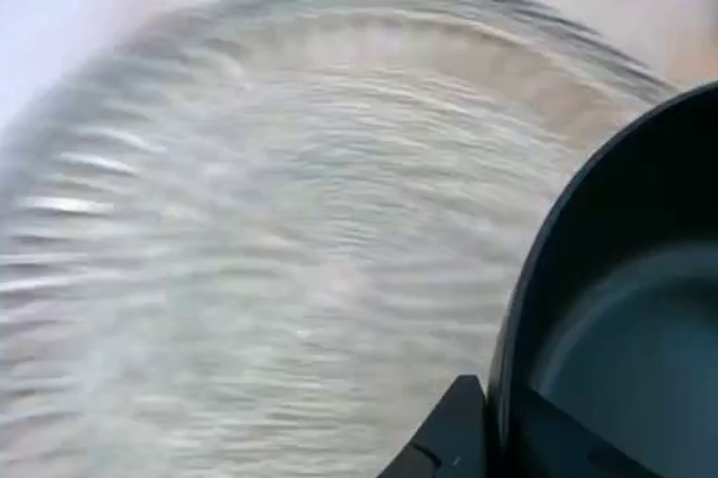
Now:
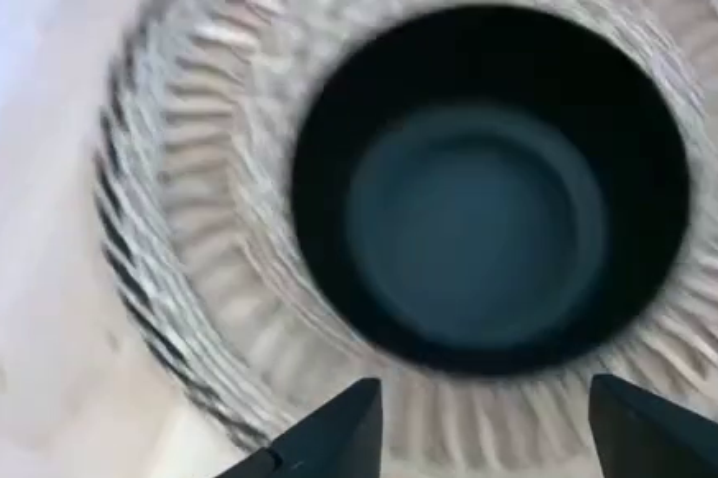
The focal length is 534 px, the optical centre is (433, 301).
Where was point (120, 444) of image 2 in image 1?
out of view
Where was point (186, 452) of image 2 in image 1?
out of view
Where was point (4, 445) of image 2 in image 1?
out of view
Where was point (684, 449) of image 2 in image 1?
on the gripper
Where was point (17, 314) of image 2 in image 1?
out of view
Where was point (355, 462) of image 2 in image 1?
on the gripper
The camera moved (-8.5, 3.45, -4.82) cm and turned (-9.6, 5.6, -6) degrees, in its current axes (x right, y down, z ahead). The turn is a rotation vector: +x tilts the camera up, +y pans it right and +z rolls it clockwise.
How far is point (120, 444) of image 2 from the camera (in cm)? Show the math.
Match in image 1: out of view, so can't triangulate
Estimated depth: about 23.8 cm
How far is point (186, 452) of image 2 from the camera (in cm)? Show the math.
Match in image 1: out of view, so can't triangulate
Estimated depth: about 23.9 cm
